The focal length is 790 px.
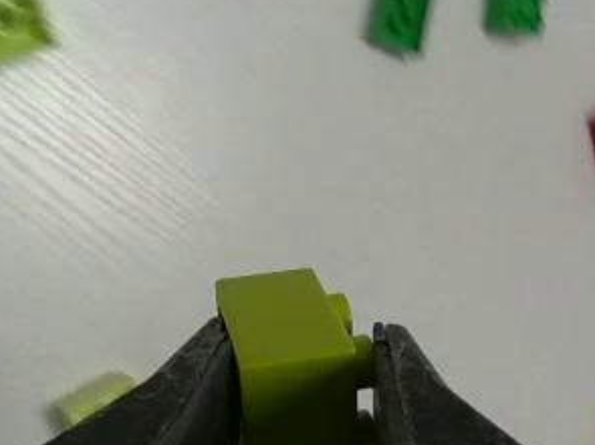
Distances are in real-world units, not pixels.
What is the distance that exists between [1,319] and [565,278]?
373 millimetres

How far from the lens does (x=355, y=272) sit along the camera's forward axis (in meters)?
0.443

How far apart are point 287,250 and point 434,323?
11.8cm

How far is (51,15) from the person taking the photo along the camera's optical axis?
34.6 cm

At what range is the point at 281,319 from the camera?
137mm

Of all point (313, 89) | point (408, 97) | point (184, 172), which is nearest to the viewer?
point (184, 172)

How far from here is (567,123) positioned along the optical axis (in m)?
0.534

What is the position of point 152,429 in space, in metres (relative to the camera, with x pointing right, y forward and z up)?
(-0.017, 0.092, -0.024)

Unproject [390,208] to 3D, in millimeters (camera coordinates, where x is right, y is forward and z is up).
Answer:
(54, 453, 8)

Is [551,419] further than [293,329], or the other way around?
[551,419]

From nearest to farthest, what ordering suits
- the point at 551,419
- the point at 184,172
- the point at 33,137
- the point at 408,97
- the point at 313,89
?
the point at 33,137
the point at 184,172
the point at 313,89
the point at 408,97
the point at 551,419

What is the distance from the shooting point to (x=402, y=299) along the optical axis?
0.463 meters

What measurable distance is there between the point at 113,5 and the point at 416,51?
0.169 metres

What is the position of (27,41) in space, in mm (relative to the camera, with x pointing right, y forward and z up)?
(-107, 323, 72)

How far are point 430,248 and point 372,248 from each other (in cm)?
4.4

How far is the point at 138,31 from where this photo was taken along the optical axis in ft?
1.203

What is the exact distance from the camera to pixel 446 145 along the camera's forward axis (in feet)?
1.557

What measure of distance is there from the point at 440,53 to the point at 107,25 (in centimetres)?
20.1

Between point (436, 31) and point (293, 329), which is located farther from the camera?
point (436, 31)

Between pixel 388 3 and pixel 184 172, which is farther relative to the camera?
pixel 388 3

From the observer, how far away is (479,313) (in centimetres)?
50.0

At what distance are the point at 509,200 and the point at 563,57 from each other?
0.107 metres

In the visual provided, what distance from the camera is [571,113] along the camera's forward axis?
21.09 inches
